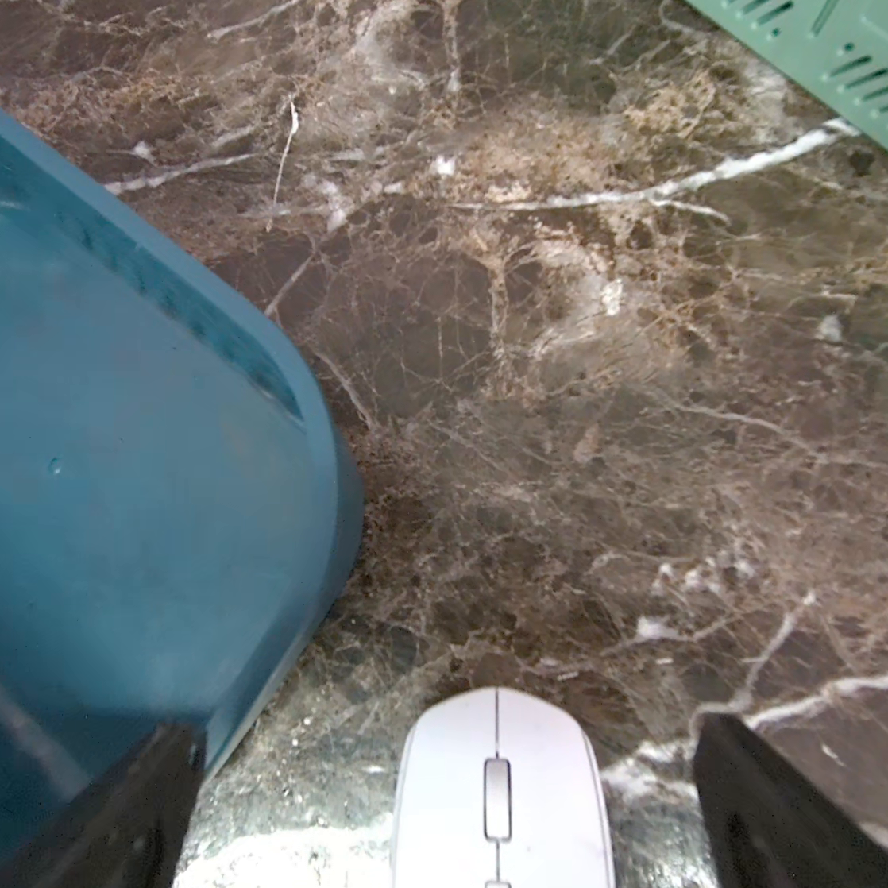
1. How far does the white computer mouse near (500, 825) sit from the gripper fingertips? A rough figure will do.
6 centimeters
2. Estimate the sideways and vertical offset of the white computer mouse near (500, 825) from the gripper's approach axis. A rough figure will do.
2 centimeters to the right / 5 centimeters down
